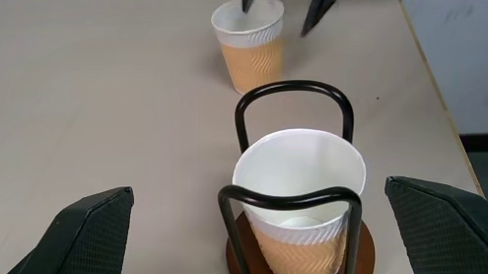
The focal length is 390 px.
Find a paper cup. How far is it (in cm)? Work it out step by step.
Location: (250, 41)
Edge pixels: (222, 52), (280, 32)
Apparent span = √((280 − 222)² + (52 − 32)²) = 61 px
Actual span ≈ 6.0 cm
Distance = focal length × actual span / apparent span = 390 × 6.0 / 61 = 38.4 cm
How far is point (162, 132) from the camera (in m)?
0.387
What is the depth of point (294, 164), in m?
0.248
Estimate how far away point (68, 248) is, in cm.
6.9
